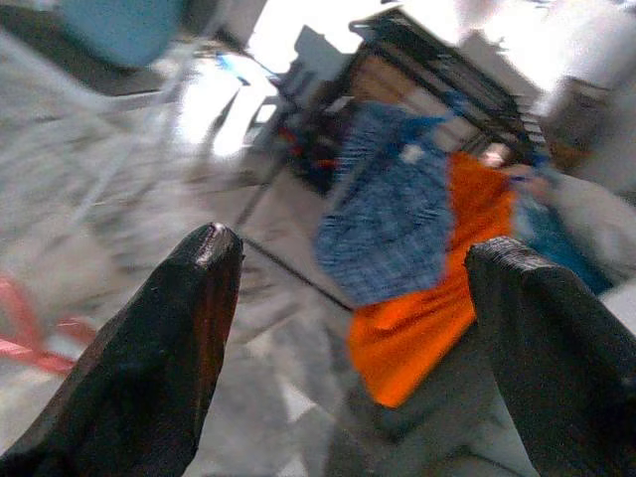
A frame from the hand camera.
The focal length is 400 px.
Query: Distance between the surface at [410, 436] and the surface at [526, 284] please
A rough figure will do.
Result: approx 0.96 m
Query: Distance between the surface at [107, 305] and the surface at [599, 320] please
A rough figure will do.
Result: approx 1.05 m
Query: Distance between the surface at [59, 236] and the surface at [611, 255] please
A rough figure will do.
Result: approx 1.36 m
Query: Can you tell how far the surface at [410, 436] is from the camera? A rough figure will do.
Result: I'd estimate 0.91 m.
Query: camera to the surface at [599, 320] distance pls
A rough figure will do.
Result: It's 0.06 m away.
